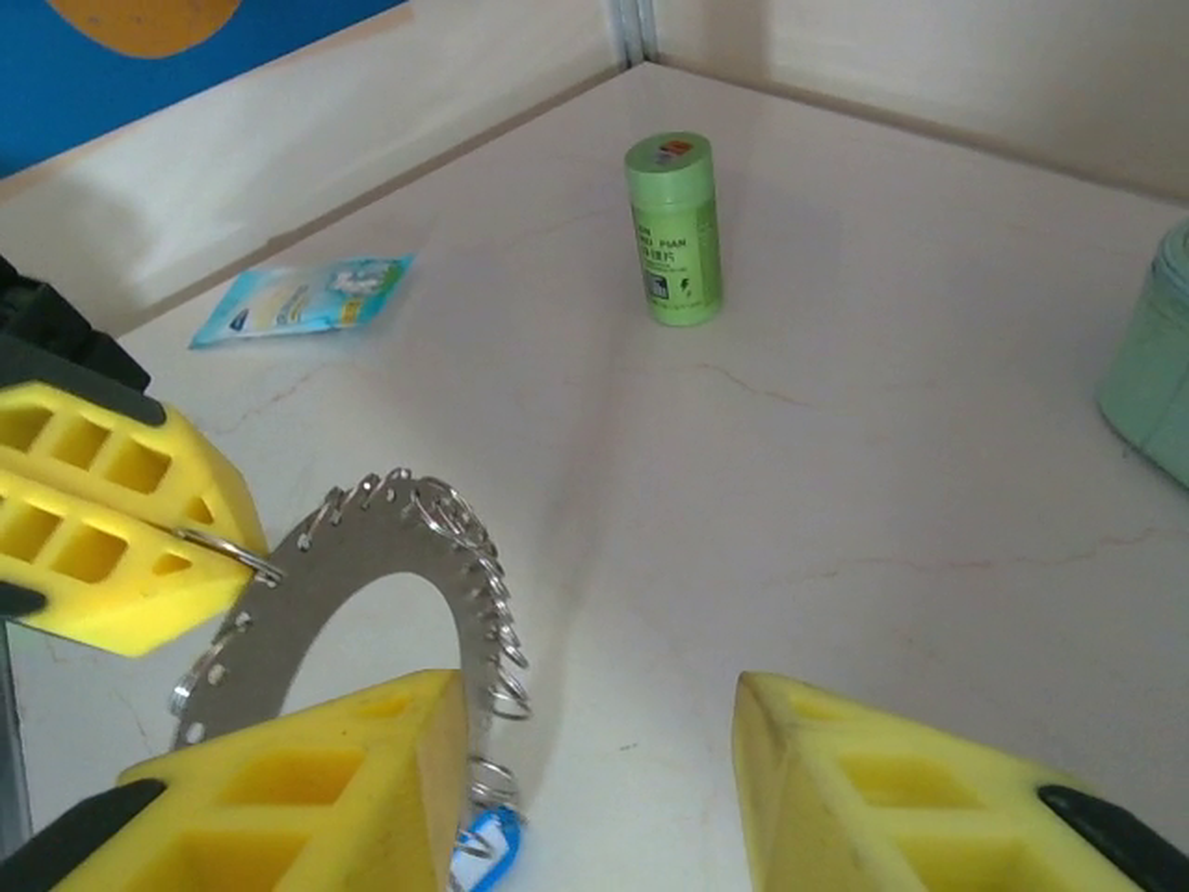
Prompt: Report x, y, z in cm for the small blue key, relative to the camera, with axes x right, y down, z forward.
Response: -3.8, 14.7, 27.0

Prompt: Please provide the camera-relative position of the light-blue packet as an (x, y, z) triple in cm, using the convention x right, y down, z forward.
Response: -22.4, -11.1, 55.6

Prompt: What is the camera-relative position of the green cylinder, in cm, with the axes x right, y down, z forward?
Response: 4.6, -12.5, 41.7

